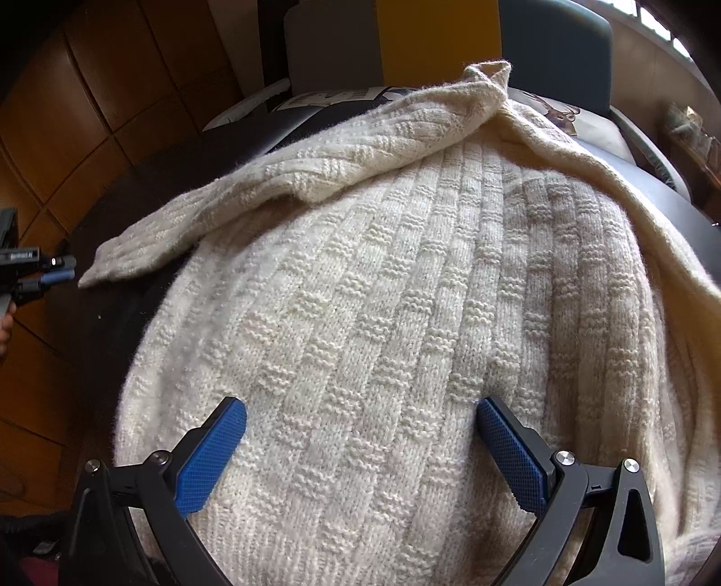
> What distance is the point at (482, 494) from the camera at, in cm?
8.7 cm
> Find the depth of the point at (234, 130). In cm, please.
40.2 cm
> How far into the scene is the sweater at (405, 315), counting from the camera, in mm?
131 mm
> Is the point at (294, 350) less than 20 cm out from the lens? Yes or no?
yes
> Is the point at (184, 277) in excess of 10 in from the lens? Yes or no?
no
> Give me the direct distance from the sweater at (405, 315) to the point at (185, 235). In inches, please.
7.5 in
